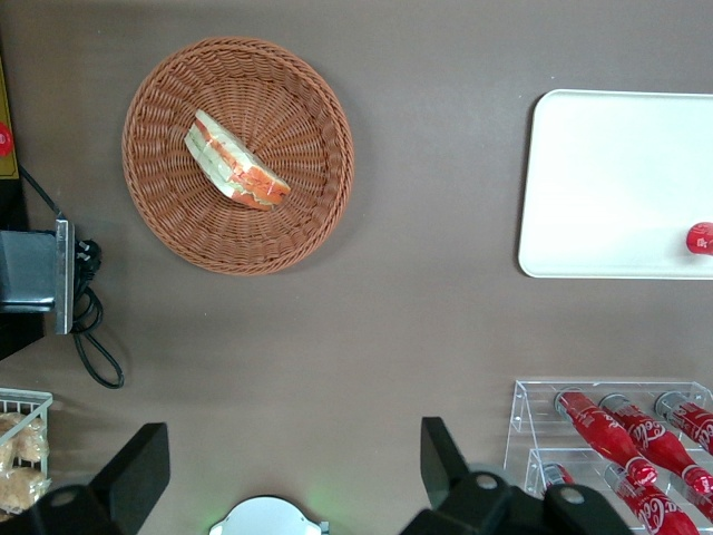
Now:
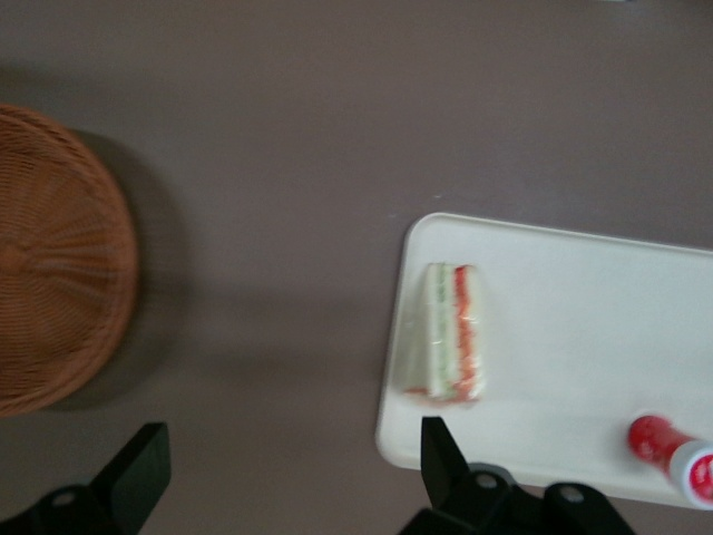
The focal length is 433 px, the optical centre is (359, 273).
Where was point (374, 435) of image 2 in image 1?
[517, 257]
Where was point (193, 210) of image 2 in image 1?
[374, 107]
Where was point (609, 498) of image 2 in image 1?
[673, 281]
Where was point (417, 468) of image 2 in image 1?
[548, 277]
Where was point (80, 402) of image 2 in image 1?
[306, 262]
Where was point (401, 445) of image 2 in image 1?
[534, 263]
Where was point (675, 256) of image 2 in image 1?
out of view
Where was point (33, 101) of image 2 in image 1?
[241, 33]
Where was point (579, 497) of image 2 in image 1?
on the gripper
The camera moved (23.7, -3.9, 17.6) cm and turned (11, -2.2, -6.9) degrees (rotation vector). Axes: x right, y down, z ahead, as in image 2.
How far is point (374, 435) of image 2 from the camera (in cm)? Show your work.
In image 1: (517, 257)
Lens distortion: small
With the camera's turn undone = (517, 257) rotated by (-11, 2.2, 6.9) degrees = (535, 362)
Shift in x = 535 - 374 = 161 px
Pixels from centre = 535 - 359 = 176 px
Depth = (focal length * move right - pixels from centre * move ahead) / shift = (433 * 23.7 - 176 * 17.6) / 161 = (10262.1 - 3097.6) / 161 = 7164.5 / 161 = 44.5 cm
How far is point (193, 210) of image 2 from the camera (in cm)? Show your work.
In image 1: (374, 107)
Lens distortion: small
With the camera's turn undone = (374, 107) rotated by (-11, 2.2, 6.9) degrees = (404, 200)
Shift in x = 404 - 193 = 211 px
Pixels from centre = 404 - 359 = 45 px
Depth = (focal length * move right - pixels from centre * move ahead) / shift = (433 * 23.7 - 45 * 17.6) / 211 = (10262.1 - 792) / 211 = 9470.1 / 211 = 44.9 cm
